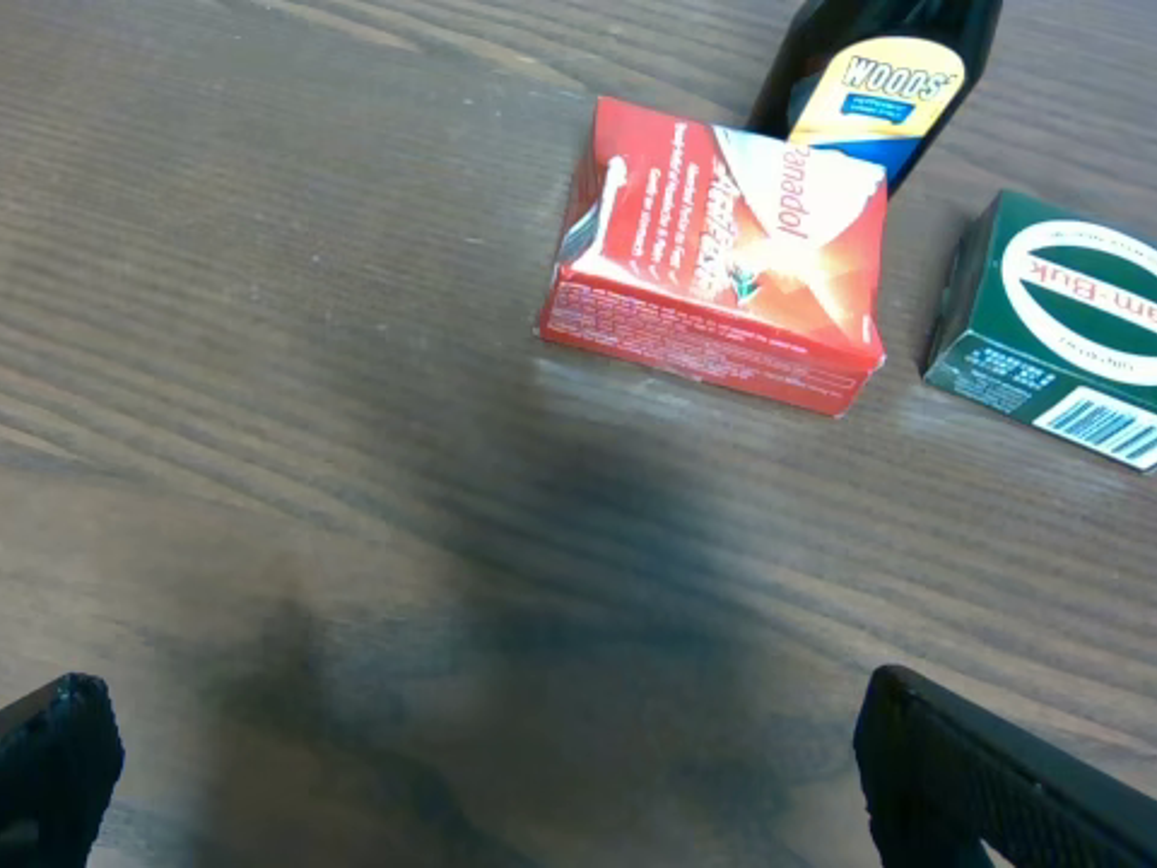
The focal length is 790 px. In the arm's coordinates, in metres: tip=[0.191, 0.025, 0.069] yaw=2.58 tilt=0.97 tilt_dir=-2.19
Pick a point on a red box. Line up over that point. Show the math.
Red box: at (717, 264)
Where the gripper would land: (431, 783)
Error right in the image: about 0.068 m
Error up in the image: about 0.119 m
Image right, in the arm's axes = (cos(yaw), sin(yaw)) = (cos(2.58), sin(2.58)) = (-0.846, 0.533)
Image up, in the arm's axes = (-sin(yaw), cos(yaw)) = (-0.533, -0.846)
Move = error right * image right + error up * image up = 0.068 * (-0.846, 0.533) + 0.119 * (-0.533, -0.846) = (-0.121, -0.064) m
Target = tip + move = (0.191, 0.025) + (-0.121, -0.064) = (0.070, -0.039) m
Length of the move = sqrt((-0.121)^2 + (-0.064)^2) = 0.137 m
Lined up before moving (within 0.02 m)? 0.137 >= 0.02, so no
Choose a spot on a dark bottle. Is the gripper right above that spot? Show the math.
Dark bottle: at (883, 59)
Where the gripper would land: (431, 783)
Error right in the image: about 0.110 m
Error up in the image: about 0.167 m
Image right, in the arm's axes = (cos(yaw), sin(yaw)) = (cos(2.58), sin(2.58)) = (-0.846, 0.533)
Image up, in the arm's axes = (-sin(yaw), cos(yaw)) = (-0.533, -0.846)
Move = error right * image right + error up * image up = 0.110 * (-0.846, 0.533) + 0.167 * (-0.533, -0.846) = (-0.182, -0.083) m
Target = tip + move = (0.191, 0.025) + (-0.182, -0.083) = (0.009, -0.058) m
Length of the move = sqrt((-0.182)^2 + (-0.083)^2) = 0.200 m
Lined up (within 0.02 m)? 0.200 >= 0.02, so no
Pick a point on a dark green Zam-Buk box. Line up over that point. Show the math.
Dark green Zam-Buk box: at (1081, 312)
Where the gripper would land: (431, 783)
Error right in the image: about 0.171 m
Error up in the image: about 0.115 m
Image right, in the arm's axes = (cos(yaw), sin(yaw)) = (cos(2.58), sin(2.58)) = (-0.846, 0.533)
Image up, in the arm's axes = (-sin(yaw), cos(yaw)) = (-0.533, -0.846)
Move = error right * image right + error up * image up = 0.171 * (-0.846, 0.533) + 0.115 * (-0.533, -0.846) = (-0.206, -0.006) m
Target = tip + move = (0.191, 0.025) + (-0.206, -0.006) = (-0.015, 0.019) m
Length of the move = sqrt((-0.206)^2 + (-0.006)^2) = 0.206 m
Lined up before moving (within 0.02 m)? 0.206 >= 0.02, so no
